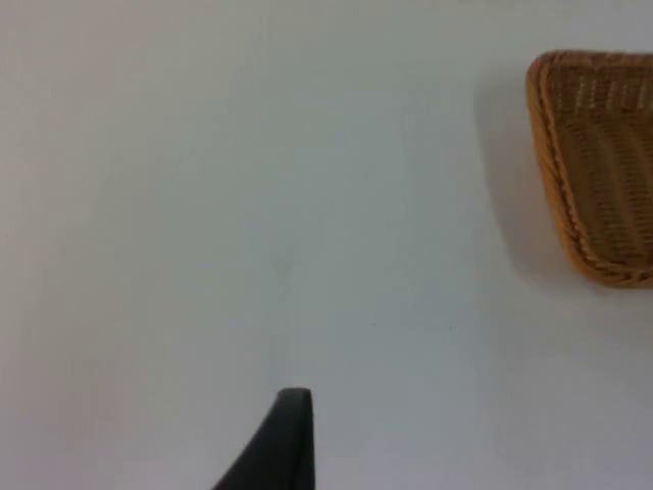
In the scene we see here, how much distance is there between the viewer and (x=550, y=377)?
0.440 meters

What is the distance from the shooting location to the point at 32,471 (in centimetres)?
38.6

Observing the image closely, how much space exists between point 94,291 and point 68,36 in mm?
254

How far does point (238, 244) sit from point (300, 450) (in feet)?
1.140

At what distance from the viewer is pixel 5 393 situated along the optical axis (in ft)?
1.333

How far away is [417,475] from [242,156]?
0.276 m

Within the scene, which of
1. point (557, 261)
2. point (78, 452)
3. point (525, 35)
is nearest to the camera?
point (78, 452)

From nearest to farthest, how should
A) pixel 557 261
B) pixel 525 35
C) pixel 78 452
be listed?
pixel 78 452 → pixel 557 261 → pixel 525 35

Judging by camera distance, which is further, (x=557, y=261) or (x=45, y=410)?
(x=557, y=261)

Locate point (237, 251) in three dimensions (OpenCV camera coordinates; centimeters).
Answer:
(-7.0, -0.3, 46.7)

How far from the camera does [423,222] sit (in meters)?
0.491

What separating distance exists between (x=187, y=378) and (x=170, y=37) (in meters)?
0.317

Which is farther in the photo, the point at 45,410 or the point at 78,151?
the point at 78,151

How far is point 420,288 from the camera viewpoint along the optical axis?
0.464m

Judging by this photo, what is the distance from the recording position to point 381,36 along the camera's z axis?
0.585 metres

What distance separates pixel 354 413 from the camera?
0.417 metres

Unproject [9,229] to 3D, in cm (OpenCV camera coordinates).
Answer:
(-23.4, -2.0, 46.2)

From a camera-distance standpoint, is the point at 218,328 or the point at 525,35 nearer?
the point at 218,328

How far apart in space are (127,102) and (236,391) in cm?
26.6

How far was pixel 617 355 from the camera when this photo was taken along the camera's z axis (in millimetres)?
451

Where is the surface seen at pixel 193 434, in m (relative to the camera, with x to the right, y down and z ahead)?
(-0.088, 0.114, 0.403)

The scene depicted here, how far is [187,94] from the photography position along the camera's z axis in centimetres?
53.5

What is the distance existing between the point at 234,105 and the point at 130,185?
0.371 feet
